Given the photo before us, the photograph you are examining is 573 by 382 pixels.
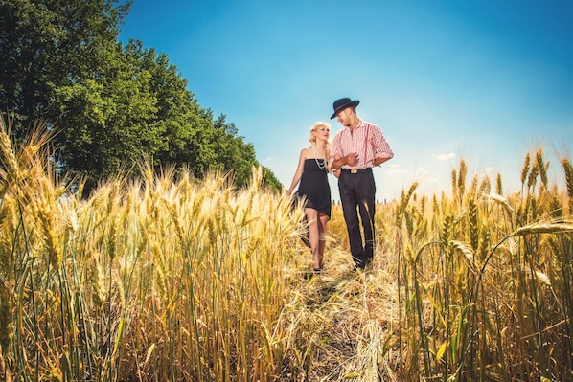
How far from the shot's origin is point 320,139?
515 cm

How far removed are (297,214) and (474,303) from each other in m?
2.43

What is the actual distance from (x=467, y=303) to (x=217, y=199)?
4.33 feet

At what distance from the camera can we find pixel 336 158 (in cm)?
473

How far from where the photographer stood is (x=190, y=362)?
1.68 meters

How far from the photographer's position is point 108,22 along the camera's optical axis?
16571mm

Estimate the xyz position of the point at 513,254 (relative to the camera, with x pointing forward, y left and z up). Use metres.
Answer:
(1.49, -0.99, -0.28)

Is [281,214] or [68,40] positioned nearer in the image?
[281,214]

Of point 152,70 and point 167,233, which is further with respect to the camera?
point 152,70

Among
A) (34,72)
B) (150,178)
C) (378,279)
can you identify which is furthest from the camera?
(34,72)

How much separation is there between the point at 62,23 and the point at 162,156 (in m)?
9.36

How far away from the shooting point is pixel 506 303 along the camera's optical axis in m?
1.76

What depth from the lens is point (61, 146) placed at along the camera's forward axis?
1385 cm

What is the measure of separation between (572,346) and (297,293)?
4.73 ft

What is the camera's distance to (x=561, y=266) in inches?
67.1

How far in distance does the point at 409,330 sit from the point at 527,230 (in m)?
0.88

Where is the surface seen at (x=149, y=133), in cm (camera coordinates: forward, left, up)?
(1812, 732, 308)

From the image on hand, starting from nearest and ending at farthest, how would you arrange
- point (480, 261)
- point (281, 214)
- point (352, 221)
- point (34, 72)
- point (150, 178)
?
point (480, 261) → point (150, 178) → point (281, 214) → point (352, 221) → point (34, 72)

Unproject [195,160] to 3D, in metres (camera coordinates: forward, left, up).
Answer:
(24.45, 6.55, 2.21)

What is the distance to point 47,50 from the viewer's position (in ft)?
46.8

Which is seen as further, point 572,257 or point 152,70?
point 152,70

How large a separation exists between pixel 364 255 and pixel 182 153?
21.3 m

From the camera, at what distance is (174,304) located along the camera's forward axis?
1.57 m
